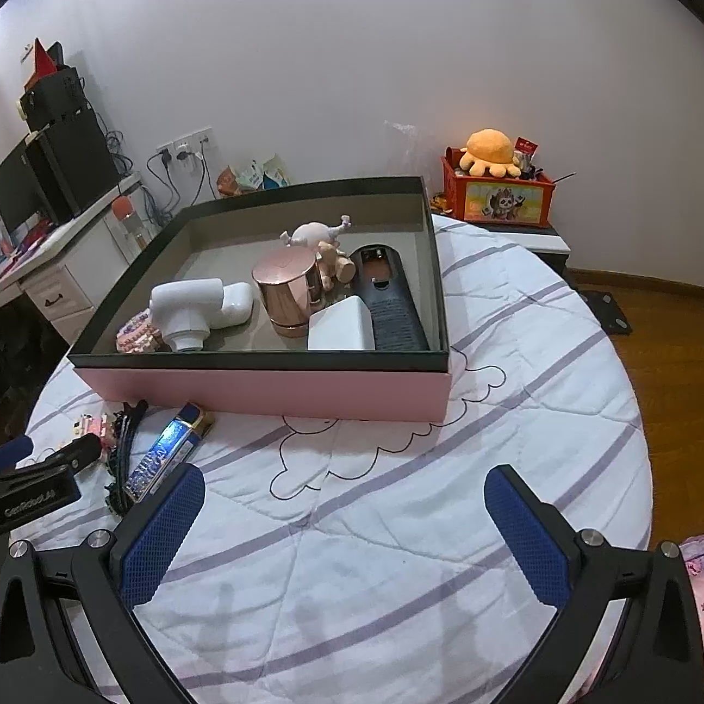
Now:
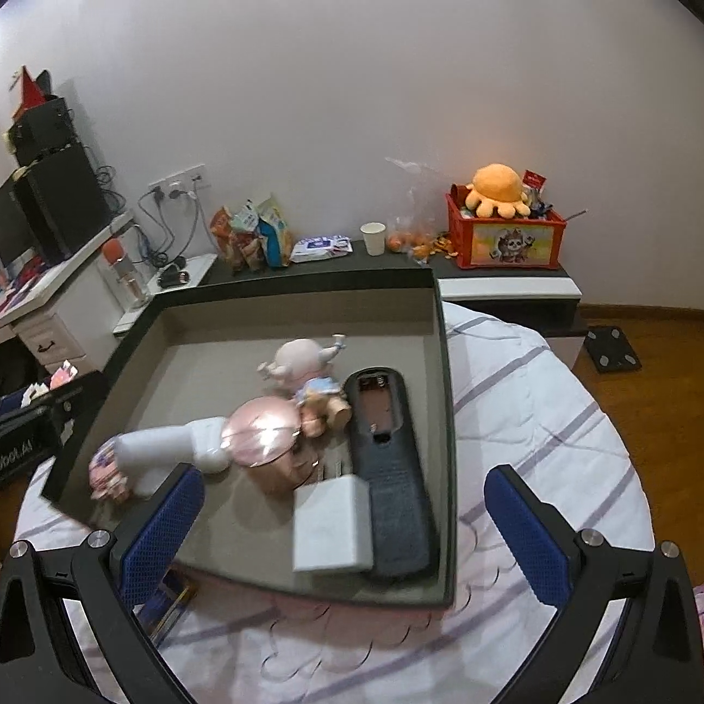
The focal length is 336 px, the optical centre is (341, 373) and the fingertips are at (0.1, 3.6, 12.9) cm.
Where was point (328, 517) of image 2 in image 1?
[337, 326]
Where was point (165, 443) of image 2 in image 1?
[198, 288]
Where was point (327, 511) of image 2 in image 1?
[337, 322]
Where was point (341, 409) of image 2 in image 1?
[346, 263]
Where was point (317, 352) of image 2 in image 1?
[327, 229]
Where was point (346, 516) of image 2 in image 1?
[353, 320]
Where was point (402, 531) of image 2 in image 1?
[400, 345]
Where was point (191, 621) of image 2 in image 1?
[204, 452]
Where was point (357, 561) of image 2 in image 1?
[363, 348]
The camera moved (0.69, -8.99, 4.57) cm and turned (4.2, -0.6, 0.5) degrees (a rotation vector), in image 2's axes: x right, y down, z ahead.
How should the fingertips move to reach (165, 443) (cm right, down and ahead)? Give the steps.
Same point in image 1: (198, 288)
Lens distortion: too large to triangulate
Depth ≈ 18.8 cm
Right of the camera ≈ -11.1 cm
Down from the camera ≈ 4.4 cm
Offset = (right, down, depth) - fingertips = (-11.1, 4.4, 18.8) - (0.1, 3.6, 12.9) = (-11.2, 0.8, 5.9) cm
Between the fingers? no
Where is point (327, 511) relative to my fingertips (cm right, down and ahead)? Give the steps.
Same point in image 1: (337, 322)
Lens distortion: small
With the camera's turn undone = (337, 322) rotated by (-4.2, 0.6, -0.5) degrees = (340, 347)
Disparity in y = 347 - 511 = -164 px
Pixels from centre = 347 - 373 = -26 px
Depth = (focal length * move down - pixels from centre * move ahead) / disparity = (336 * (-8.99) - (-26) * 4.57) / (-164) = (-3020.64 - (-118.82)) / (-164) = -2901.82 / (-164) = 17.7 cm
Right of the camera ≈ -0.8 cm
Down from the camera ≈ 7.7 cm
Offset = (right, down, depth) - fingertips = (-0.8, 7.7, 17.7) - (0.1, 3.6, 12.9) = (-0.9, 4.1, 4.8) cm
Between the fingers? no
